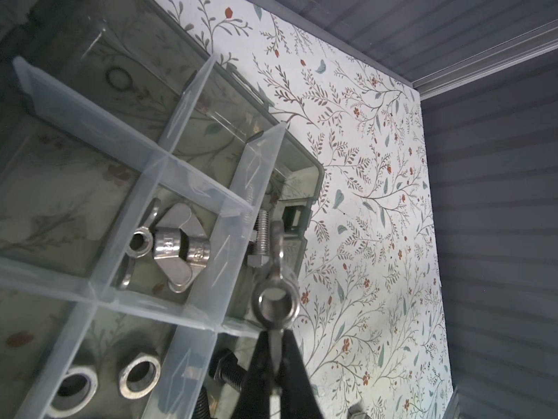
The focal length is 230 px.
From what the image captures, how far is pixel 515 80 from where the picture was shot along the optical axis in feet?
1.609

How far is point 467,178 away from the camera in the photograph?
56.3 centimetres

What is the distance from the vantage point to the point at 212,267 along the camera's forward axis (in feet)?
0.561

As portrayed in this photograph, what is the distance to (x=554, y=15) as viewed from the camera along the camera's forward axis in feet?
1.360

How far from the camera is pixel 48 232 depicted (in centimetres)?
13.3

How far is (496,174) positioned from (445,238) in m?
0.171

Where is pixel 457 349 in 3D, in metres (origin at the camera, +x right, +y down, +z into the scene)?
(0.459, 0.337, 0.614)

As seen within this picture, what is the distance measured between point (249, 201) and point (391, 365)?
398mm

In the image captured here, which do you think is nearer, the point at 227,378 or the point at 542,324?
the point at 227,378

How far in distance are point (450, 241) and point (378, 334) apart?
373mm

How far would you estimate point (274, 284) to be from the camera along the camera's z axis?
8.5 centimetres

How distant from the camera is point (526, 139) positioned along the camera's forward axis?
48.6 centimetres

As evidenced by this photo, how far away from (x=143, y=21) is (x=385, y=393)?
0.517 metres

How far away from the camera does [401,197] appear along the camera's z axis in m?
0.467

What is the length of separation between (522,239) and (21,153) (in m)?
0.763

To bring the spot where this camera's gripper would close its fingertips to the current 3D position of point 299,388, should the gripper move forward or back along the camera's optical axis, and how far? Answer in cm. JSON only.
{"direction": "back", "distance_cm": 2.8}

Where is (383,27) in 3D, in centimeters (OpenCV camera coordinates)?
(16.9, -27.4, 38.2)

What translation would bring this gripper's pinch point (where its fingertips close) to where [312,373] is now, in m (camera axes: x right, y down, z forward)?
(0.041, 0.126, 0.178)

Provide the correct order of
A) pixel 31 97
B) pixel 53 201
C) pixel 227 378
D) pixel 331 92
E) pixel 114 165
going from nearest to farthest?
pixel 31 97 → pixel 53 201 → pixel 114 165 → pixel 227 378 → pixel 331 92

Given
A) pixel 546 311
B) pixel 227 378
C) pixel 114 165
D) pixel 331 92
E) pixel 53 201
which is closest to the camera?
pixel 53 201

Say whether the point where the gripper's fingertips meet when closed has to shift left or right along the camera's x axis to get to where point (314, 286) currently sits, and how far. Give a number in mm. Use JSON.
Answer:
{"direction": "right", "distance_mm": 45}

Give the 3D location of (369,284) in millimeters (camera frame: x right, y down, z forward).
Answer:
(140, 108, 368)

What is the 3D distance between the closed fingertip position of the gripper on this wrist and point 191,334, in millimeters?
85

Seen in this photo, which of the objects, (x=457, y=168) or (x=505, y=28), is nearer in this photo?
(x=505, y=28)

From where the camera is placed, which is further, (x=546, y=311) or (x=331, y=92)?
(x=546, y=311)

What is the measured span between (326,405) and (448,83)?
0.665m

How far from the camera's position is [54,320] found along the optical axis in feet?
0.432
